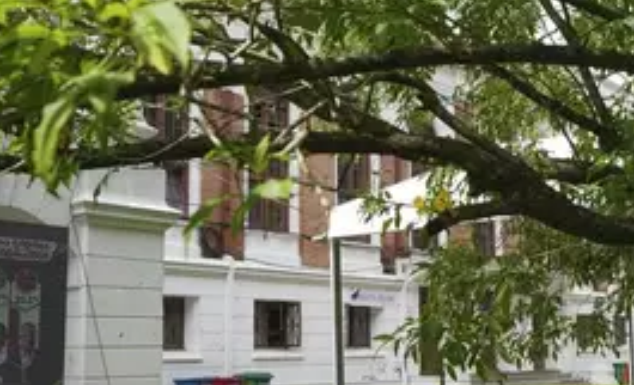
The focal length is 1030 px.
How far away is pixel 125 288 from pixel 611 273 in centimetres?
782

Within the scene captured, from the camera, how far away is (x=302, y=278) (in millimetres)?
22937

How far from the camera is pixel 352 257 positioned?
24.9m

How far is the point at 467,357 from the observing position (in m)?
4.95

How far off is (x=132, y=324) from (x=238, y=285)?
7.99 m

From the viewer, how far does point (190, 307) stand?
20610 millimetres

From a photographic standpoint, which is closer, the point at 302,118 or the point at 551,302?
the point at 302,118

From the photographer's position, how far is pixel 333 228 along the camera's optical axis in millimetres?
9752

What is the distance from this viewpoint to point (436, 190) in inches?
222

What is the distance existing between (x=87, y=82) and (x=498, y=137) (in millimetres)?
6748

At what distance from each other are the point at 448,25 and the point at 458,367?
1.60 m

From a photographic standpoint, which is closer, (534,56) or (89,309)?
(534,56)

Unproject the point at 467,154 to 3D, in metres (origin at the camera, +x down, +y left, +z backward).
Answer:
(-0.12, -0.50, -3.36)

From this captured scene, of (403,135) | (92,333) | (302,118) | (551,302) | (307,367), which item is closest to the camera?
(302,118)

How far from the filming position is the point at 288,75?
2.75 meters

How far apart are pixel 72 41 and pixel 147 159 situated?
1.46 m

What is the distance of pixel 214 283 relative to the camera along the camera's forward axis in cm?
2095

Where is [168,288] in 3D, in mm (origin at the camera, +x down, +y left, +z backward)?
(1875, 2887, -20179)

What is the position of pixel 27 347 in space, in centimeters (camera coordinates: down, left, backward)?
(166, 309, -1107)

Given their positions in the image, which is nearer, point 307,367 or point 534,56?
point 534,56

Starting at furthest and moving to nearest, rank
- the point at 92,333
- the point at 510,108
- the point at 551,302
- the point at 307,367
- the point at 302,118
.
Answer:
the point at 307,367, the point at 92,333, the point at 510,108, the point at 551,302, the point at 302,118

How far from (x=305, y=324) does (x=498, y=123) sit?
610 inches

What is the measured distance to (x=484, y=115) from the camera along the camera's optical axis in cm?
801
